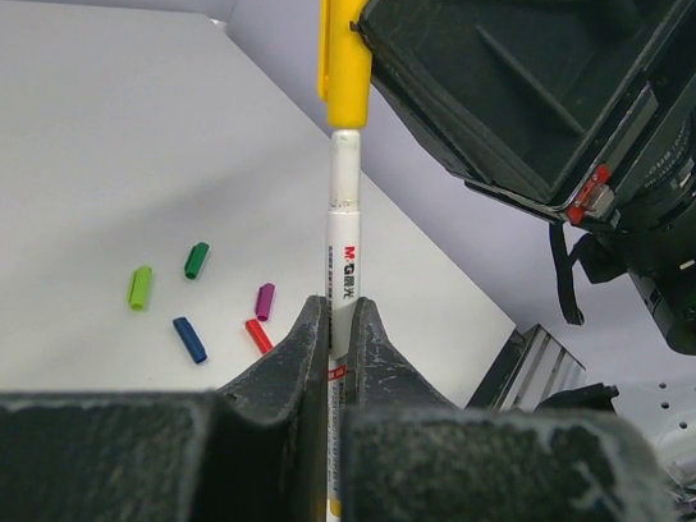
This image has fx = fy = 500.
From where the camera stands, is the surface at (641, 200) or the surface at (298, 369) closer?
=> surface at (298, 369)
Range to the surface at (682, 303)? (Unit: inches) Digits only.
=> 9.7
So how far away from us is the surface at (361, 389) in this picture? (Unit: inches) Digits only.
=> 3.3
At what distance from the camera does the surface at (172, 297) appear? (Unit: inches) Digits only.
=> 17.6
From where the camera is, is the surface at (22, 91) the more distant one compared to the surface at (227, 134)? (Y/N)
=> N
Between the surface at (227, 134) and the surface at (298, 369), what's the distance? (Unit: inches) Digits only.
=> 23.5
